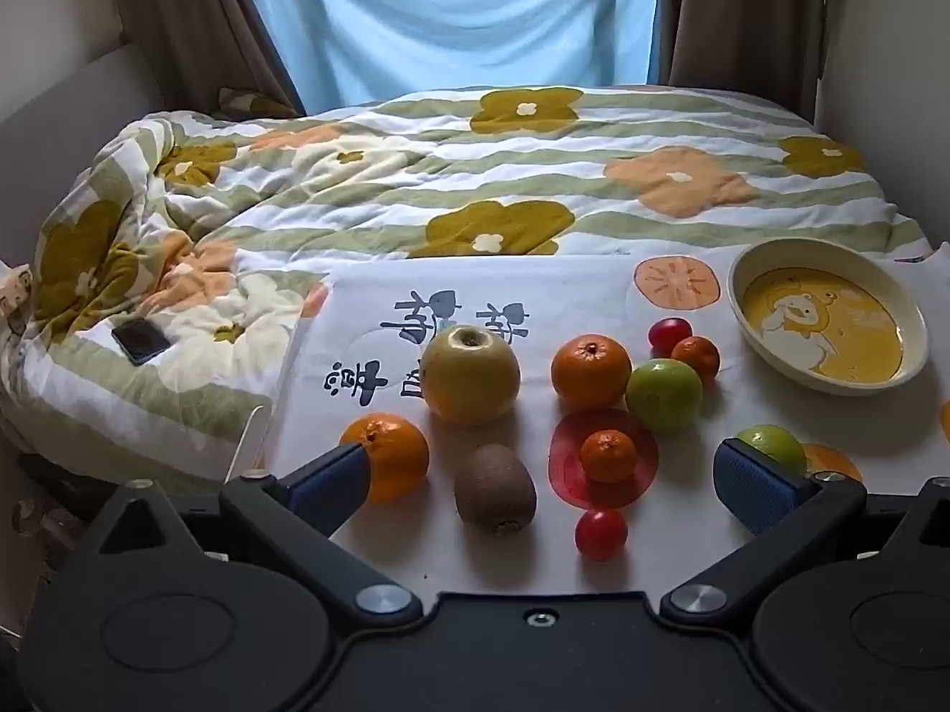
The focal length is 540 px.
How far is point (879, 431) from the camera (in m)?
0.362
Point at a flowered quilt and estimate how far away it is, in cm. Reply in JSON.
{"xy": [206, 227], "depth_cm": 96.9}
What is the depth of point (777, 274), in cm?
49.6
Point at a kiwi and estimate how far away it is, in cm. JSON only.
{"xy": [497, 498], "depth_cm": 30.7}
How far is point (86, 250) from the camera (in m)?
0.743
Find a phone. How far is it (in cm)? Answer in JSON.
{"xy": [139, 336], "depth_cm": 73.7}
